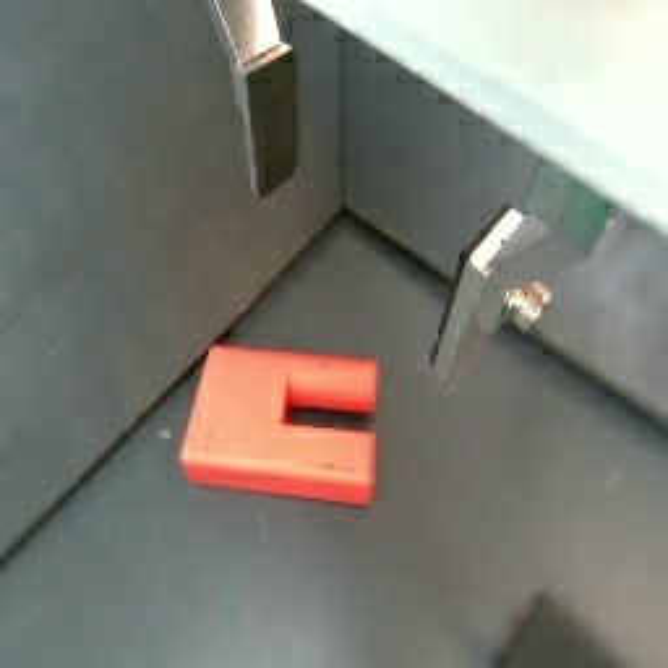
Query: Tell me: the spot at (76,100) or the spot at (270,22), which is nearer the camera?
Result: The spot at (270,22)
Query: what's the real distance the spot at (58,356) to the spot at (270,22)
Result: 6.8 inches
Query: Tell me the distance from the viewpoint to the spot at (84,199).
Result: 9.0 inches
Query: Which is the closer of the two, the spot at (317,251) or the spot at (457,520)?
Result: The spot at (457,520)
